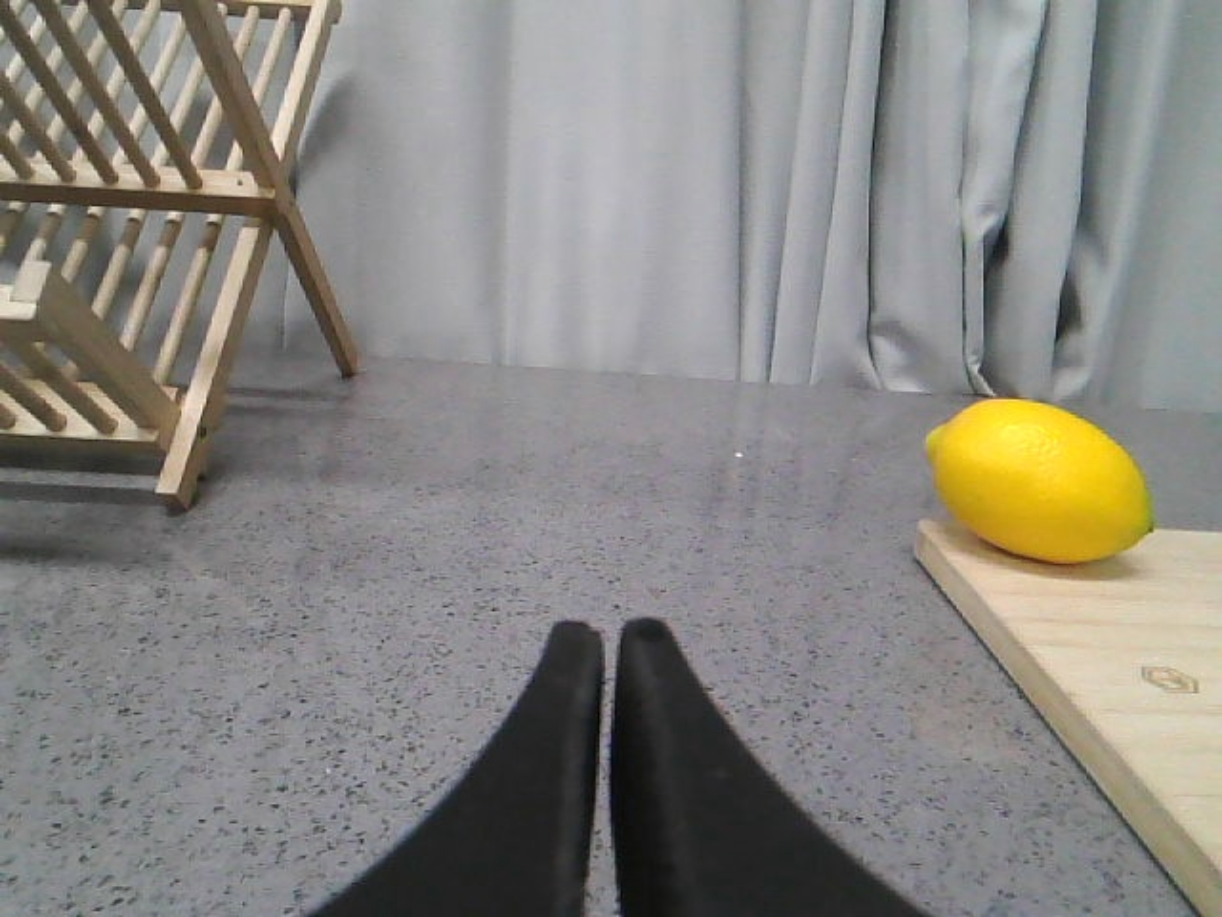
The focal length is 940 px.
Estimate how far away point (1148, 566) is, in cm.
41.1
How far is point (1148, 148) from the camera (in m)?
0.709
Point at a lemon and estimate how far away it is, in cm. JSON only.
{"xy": [1028, 472], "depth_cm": 37.8}
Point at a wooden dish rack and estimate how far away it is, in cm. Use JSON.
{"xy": [155, 113], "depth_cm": 46.2}
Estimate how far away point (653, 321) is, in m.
0.766
